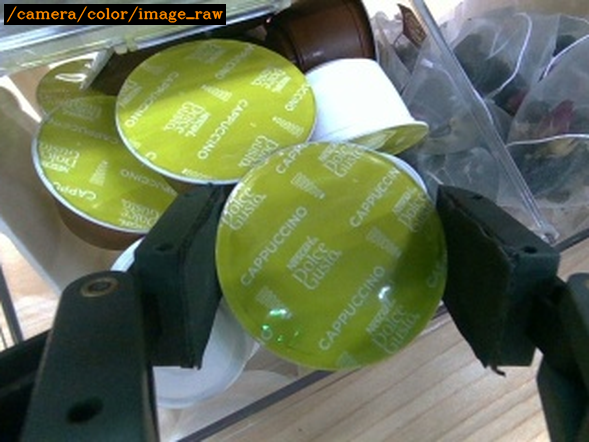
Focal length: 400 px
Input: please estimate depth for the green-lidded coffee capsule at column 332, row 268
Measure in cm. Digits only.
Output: 8.0
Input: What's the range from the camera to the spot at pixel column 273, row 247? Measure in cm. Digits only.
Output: 8.1
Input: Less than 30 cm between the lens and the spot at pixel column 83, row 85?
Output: Yes
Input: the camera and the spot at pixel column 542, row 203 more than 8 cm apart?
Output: Yes
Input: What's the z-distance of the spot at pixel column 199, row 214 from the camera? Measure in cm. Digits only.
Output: 8.2
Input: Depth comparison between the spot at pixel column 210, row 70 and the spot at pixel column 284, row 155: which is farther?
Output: spot at pixel column 210, row 70
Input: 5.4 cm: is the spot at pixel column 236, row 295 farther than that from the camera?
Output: Yes
